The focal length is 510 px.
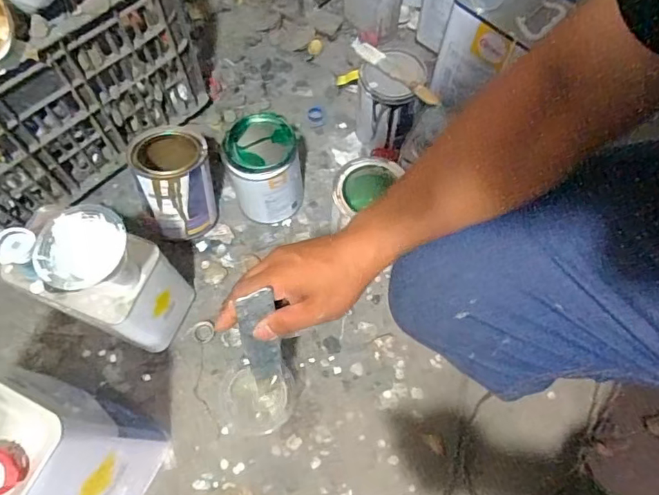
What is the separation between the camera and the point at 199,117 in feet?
2.961

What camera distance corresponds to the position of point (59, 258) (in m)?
0.524

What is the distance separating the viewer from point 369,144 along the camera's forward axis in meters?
0.884

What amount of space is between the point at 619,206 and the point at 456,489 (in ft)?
1.415

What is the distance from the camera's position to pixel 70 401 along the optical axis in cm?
60.1

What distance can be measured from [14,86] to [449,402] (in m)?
0.684

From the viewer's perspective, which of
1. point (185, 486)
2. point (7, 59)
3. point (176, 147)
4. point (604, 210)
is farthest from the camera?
point (176, 147)

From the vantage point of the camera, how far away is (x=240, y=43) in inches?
38.95

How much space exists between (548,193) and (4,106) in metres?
0.630

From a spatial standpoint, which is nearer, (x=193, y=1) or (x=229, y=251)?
(x=229, y=251)

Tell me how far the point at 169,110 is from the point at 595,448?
80.7cm

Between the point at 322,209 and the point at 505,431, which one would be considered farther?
the point at 322,209

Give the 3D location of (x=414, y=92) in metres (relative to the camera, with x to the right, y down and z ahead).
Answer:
(0.128, -0.232, 0.760)

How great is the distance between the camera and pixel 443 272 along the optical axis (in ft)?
1.516

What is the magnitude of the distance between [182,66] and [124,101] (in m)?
0.112

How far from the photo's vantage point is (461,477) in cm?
66.2

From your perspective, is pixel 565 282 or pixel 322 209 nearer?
pixel 565 282

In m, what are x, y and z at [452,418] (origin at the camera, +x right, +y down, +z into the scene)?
(0.168, 0.233, 0.690)

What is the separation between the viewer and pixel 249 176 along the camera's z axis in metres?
0.701

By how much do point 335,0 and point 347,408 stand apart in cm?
79.4

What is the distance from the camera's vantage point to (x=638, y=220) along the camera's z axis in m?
0.403

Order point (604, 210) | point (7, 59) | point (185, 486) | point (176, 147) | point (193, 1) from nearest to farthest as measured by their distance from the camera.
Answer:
point (604, 210) → point (7, 59) → point (185, 486) → point (176, 147) → point (193, 1)

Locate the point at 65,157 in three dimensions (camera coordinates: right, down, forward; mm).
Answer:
(-390, -133, 750)
